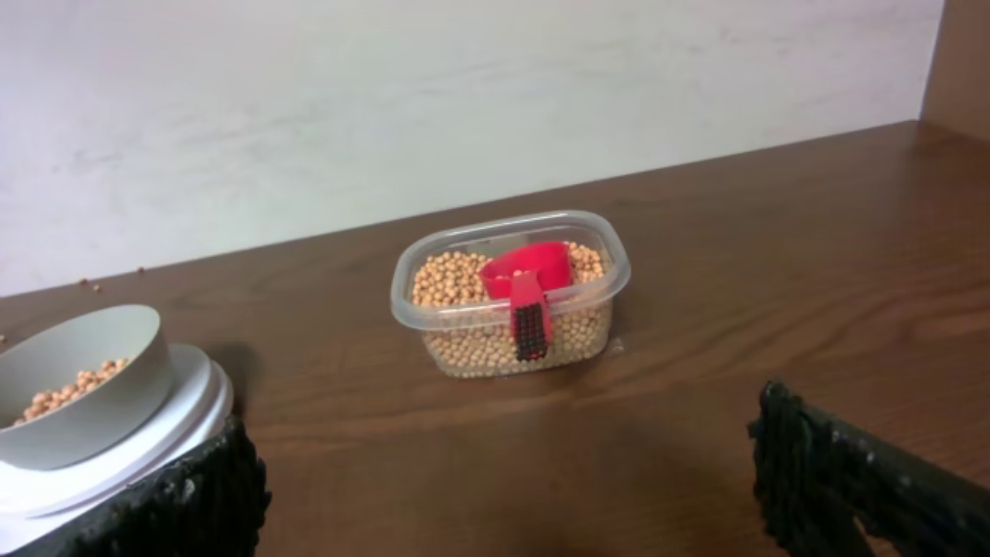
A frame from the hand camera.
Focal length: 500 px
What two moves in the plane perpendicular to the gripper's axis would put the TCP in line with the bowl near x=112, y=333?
left by 27.9 cm, then down by 11.8 cm
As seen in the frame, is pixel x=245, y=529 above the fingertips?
no
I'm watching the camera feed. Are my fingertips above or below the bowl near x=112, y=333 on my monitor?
below
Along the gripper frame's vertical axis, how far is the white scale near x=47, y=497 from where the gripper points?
down by 16.6 cm
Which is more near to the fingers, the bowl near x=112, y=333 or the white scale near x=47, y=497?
the white scale
